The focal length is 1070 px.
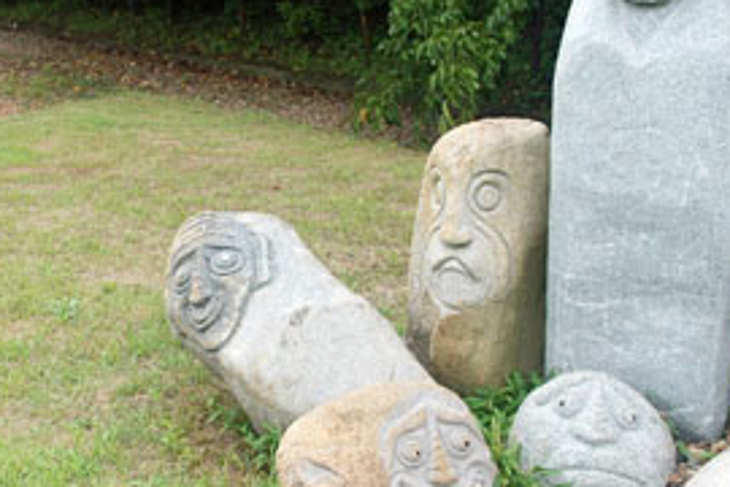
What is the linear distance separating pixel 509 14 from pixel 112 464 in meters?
5.40

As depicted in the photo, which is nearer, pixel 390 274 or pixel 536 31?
pixel 390 274

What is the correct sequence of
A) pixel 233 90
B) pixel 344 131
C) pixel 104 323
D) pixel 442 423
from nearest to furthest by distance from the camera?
pixel 442 423, pixel 104 323, pixel 344 131, pixel 233 90

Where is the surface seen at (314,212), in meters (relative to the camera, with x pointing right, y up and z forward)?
(-0.33, 0.20, 6.97)

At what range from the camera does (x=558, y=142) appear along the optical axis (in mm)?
3937

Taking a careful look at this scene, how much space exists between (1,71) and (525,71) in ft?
19.5

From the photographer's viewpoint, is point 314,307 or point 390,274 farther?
point 390,274

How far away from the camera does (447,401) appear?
3.49 metres

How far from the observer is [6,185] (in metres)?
7.28

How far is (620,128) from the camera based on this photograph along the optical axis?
3.79 metres

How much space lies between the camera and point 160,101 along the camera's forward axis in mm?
10746

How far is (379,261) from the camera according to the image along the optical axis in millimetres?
6187

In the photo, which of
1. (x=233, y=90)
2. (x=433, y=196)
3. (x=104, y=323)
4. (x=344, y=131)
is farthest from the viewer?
(x=233, y=90)

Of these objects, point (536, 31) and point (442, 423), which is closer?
point (442, 423)

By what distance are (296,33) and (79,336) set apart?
8.64m

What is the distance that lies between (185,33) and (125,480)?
36.2 ft

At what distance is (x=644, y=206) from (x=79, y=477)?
7.29 ft

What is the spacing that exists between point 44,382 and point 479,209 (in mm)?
1976

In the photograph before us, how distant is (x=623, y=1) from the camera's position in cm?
377

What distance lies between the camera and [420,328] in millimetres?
4292

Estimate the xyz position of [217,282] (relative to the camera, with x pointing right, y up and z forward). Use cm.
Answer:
(-55, -15, 395)

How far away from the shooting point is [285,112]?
10.8 m

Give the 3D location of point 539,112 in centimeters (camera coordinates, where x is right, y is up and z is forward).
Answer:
(160, 122, 1009)
